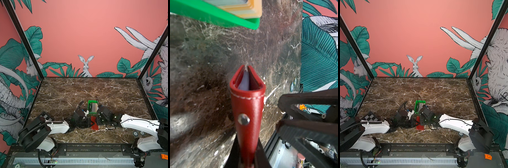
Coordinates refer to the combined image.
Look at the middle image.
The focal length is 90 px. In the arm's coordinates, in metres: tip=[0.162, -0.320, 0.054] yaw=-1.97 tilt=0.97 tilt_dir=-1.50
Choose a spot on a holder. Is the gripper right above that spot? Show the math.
Holder: pixel (248, 107)
Going straight down, the gripper lands at: (220, 122)
Gap right in the picture ≈ -0.030 m, ignoring height (the point only appears right of the landing spot because of the viewpoint)
Gap up in the picture ≈ 0.040 m
Picture right, in the arm's axes = (cos(yaw), sin(yaw)) = (cos(-1.97), sin(-1.97)) = (-0.389, -0.921)
Picture up, in the arm's axes = (-sin(yaw), cos(yaw)) = (0.921, -0.389)
Move = gap right × picture right + gap up × picture up = -0.030 × (-0.389, -0.921) + 0.040 × (0.921, -0.389) = (0.049, 0.012) m
Goal = tip + move = (0.162, -0.320) + (0.049, 0.012) = (0.211, -0.308) m
Length of the move = √(0.049² + 0.012²) = 0.050 m
Lined up (within 0.02 m)? 0.050 ≥ 0.02, so no
